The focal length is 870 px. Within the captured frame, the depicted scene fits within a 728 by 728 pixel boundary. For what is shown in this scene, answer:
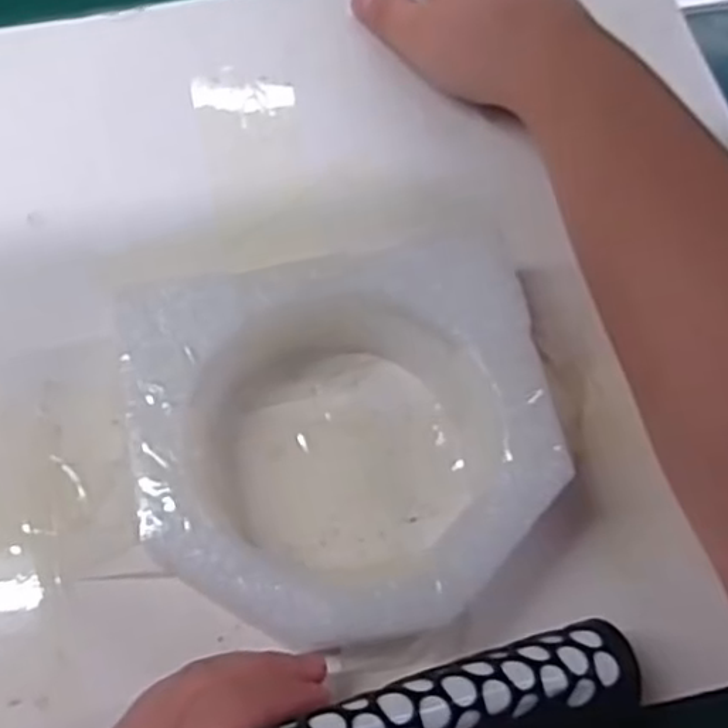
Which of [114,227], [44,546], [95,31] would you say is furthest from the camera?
[95,31]

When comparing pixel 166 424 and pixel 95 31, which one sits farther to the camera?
pixel 95 31

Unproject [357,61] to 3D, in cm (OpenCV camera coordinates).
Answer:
(-0.5, -13.8, 40.8)

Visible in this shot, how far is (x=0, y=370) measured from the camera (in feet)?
1.07

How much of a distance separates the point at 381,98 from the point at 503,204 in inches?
3.36

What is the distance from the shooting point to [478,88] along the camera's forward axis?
383 millimetres

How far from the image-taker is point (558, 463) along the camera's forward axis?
11.85 inches

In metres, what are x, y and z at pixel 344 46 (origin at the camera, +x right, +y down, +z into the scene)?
(-0.011, -0.146, 0.410)

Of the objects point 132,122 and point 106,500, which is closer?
point 106,500

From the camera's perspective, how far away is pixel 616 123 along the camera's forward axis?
0.35 meters

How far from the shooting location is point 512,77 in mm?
365

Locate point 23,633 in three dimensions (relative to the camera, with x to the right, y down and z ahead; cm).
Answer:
(-12.0, 9.5, 28.9)

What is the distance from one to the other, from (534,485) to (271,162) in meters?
0.18

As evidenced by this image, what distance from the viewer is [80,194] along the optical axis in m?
0.37

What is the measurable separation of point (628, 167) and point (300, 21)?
0.567 feet

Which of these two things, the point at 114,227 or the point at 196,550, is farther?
the point at 114,227

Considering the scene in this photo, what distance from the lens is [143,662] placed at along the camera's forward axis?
0.29 meters

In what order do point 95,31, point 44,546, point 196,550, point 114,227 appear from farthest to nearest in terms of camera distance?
point 95,31 → point 114,227 → point 44,546 → point 196,550

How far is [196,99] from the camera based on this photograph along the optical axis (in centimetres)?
39.4

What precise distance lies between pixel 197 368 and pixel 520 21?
18.7cm

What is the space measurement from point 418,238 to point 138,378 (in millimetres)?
121

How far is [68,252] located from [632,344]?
22.6cm

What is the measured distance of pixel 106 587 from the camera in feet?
0.98
